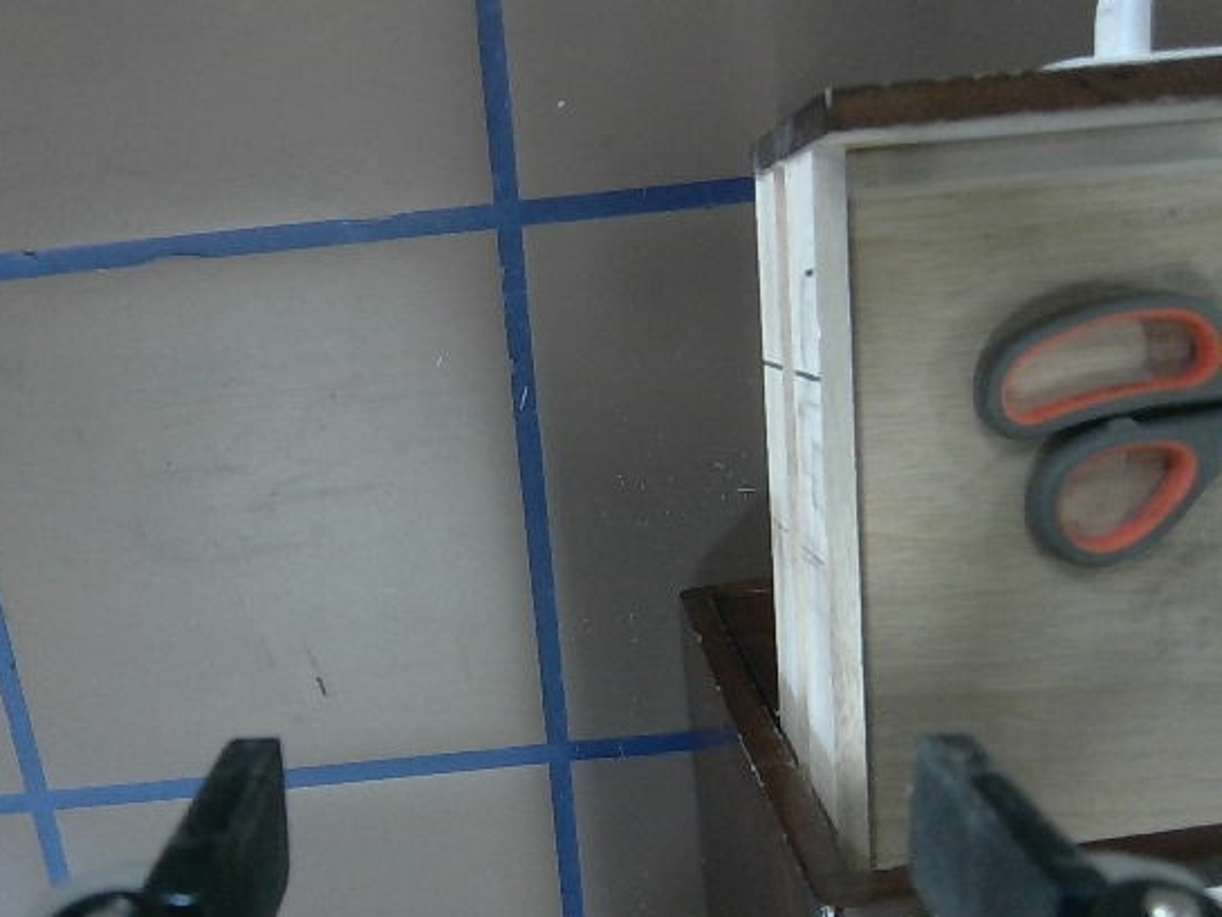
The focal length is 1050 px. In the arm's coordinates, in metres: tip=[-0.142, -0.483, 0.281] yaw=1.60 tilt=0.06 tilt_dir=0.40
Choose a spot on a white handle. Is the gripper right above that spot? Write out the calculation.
White handle: at (1124, 1)
Spot straight below the gripper: (548, 404)
Gap right in the picture ≈ 0.140 m
Gap up in the picture ≈ 0.125 m
Picture right, in the arm's axes = (cos(yaw), sin(yaw)) = (cos(1.60), sin(1.60)) = (-0.029, 1.000)
Picture up, in the arm's axes = (-sin(yaw), cos(yaw)) = (-1.000, -0.029)
Move = gap right × picture right + gap up × picture up = 0.140 × (-0.029, 1.000) + 0.125 × (-1.000, -0.029) = (-0.129, 0.136) m
New position = tip + move = (-0.142, -0.483) + (-0.129, 0.136) = (-0.271, -0.347) m
Distance to move = √((-0.129)² + 0.136²) = 0.187 m
Lined up (within 0.02 m)? 0.187 ≥ 0.02, so no
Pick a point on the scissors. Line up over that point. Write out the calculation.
Scissors: at (1115, 380)
Spot straight below the gripper: (548, 404)
Gap right in the picture ≈ 0.167 m
Gap up in the picture ≈ 0.026 m
Picture right, in the arm's axes = (cos(yaw), sin(yaw)) = (cos(1.60), sin(1.60)) = (-0.029, 1.000)
Picture up, in the arm's axes = (-sin(yaw), cos(yaw)) = (-1.000, -0.029)
Move = gap right × picture right + gap up × picture up = 0.167 × (-0.029, 1.000) + 0.026 × (-1.000, -0.029) = (-0.031, 0.166) m
New position = tip + move = (-0.142, -0.483) + (-0.031, 0.166) = (-0.173, -0.317) m
Distance to move = √((-0.031)² + 0.166²) = 0.169 m
Lined up to begin with (within 0.02 m)? 0.169 ≥ 0.02, so no
